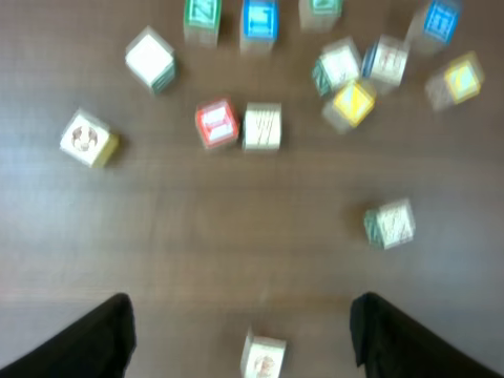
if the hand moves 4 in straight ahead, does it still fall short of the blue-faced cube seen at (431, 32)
Yes
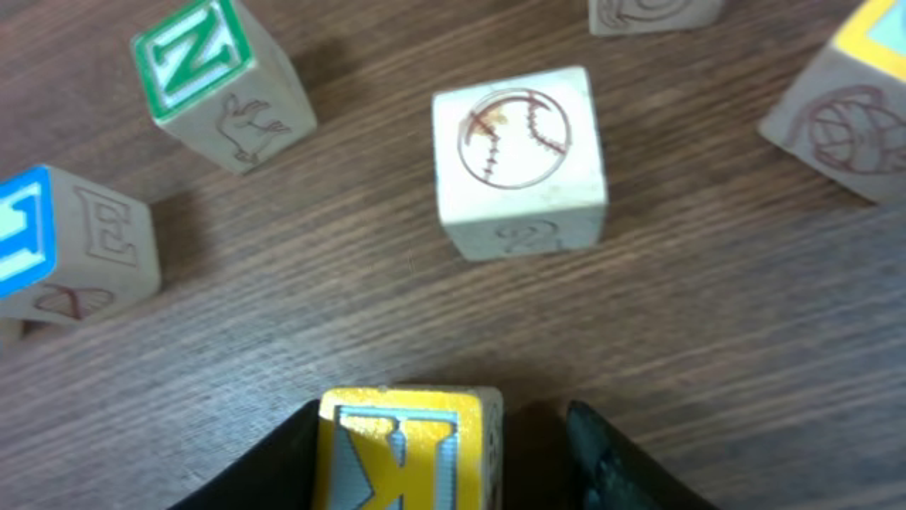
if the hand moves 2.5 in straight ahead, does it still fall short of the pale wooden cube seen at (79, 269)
No
